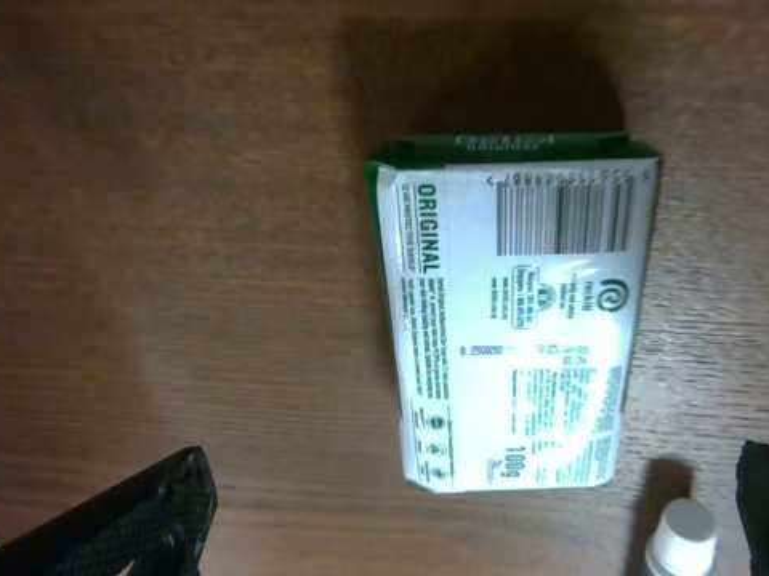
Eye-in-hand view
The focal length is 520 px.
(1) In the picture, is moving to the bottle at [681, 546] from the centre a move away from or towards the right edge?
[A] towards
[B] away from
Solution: [A]
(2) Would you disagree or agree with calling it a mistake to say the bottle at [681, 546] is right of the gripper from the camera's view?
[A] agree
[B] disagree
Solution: [B]
